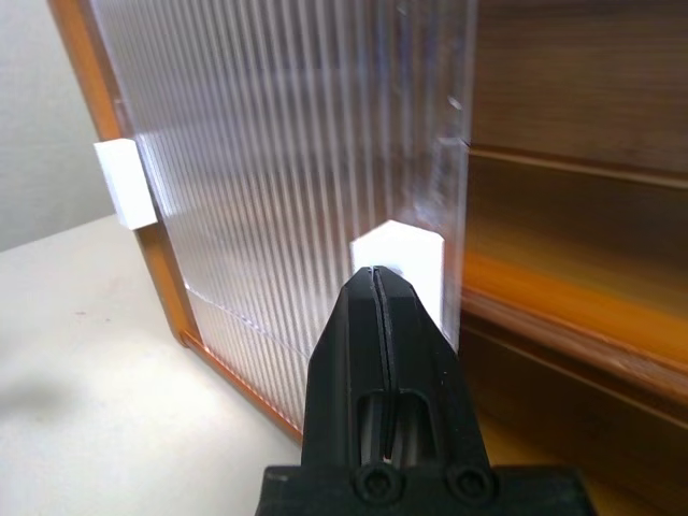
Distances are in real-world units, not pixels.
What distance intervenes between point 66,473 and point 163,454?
0.067 meters

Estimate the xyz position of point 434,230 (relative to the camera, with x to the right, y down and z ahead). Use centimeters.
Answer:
(2.4, -0.6, 10.6)

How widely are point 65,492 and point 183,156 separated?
0.244 metres

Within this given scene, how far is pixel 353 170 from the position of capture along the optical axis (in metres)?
0.137

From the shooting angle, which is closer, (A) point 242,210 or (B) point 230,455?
(A) point 242,210

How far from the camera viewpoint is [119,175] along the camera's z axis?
0.269m

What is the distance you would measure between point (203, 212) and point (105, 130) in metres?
0.114

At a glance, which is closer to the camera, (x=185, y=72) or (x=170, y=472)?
(x=185, y=72)

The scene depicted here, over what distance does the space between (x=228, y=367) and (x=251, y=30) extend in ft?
0.799

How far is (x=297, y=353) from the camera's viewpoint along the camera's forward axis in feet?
0.667

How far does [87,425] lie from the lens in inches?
12.84

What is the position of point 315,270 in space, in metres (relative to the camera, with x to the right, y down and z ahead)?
(-0.009, 0.006, 0.167)

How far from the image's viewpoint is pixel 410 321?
0.081 m

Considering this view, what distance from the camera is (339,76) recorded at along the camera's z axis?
12.9 centimetres

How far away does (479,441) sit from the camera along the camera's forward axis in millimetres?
66

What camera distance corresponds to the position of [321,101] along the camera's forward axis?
0.450 ft

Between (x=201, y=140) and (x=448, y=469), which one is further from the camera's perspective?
(x=201, y=140)

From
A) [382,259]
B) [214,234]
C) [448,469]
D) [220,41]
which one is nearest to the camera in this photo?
[448,469]

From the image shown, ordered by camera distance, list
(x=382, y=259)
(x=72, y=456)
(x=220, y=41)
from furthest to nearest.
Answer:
(x=72, y=456) → (x=220, y=41) → (x=382, y=259)

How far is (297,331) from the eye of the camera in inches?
7.59

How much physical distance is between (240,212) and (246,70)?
2.33 inches

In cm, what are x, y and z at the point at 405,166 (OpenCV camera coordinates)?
(1.9, -2.5, 11.6)
